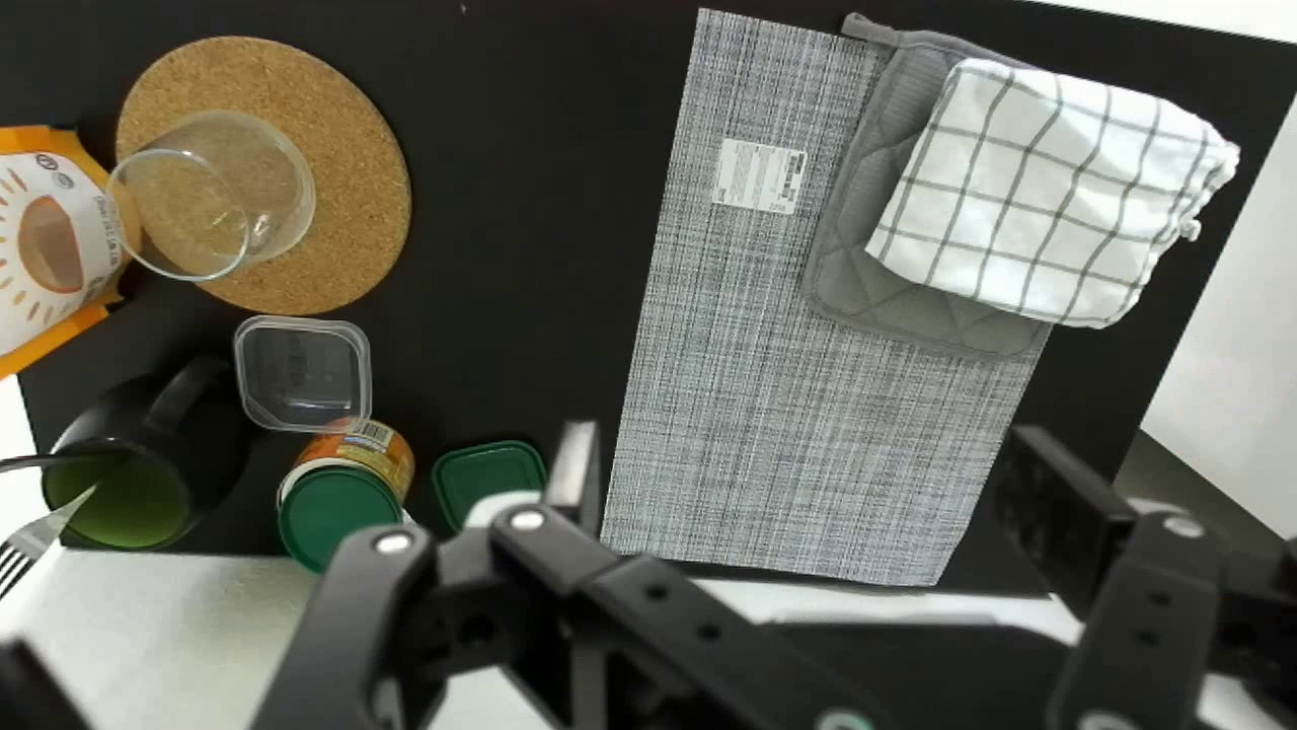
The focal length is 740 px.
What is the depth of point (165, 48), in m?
0.459
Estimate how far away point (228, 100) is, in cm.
46.8
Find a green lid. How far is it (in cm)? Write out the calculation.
Pixel: (339, 500)
Edges: (284, 542), (380, 480)
Size in pixels = sqrt((380 - 284)^2 + (542 - 480)^2) = 114 px
True size: about 8.8 cm
Depth = focal length * true size / size in pixels = 740 * 8.8 / 114 = 57.1 cm
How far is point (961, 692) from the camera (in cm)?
8.4
